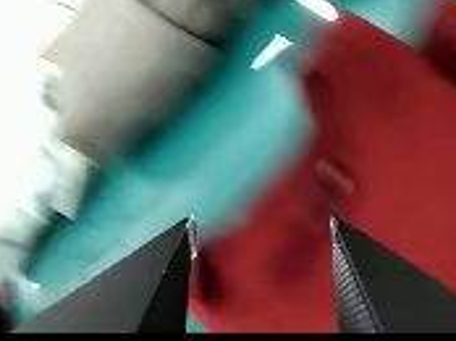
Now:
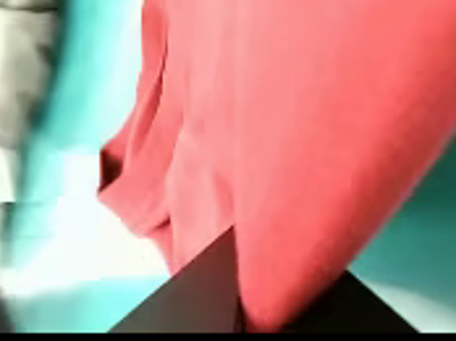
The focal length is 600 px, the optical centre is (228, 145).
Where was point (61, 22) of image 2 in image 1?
[224, 56]
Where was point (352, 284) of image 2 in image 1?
on the gripper
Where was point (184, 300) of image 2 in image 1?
on the gripper
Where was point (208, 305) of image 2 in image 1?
on the gripper
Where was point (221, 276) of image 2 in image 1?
on the gripper
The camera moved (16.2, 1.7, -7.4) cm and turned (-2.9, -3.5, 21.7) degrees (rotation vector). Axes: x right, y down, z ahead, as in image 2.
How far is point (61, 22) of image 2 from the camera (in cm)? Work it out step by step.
Same point in image 1: (224, 56)
Lens distortion: small
Without the rotation = (224, 56) rotated by (2.9, 3.5, -21.7) degrees = (221, 26)
Parallax in x = 221 - 61 = 160 px
Pixels from centre = 221 - 228 = -7 px
Depth = (focal length · move right - pixels from centre · move ahead) / parallax = (600 · 16.2 - (-7) · (-7.4)) / 160 = (9720 - 51.8) / 160 = 9668.2 / 160 = 60.4 cm
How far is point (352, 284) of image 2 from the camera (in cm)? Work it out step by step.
Same point in image 1: it moves with the camera, so can't triangulate
Depth by eye ≈ 12.7 cm
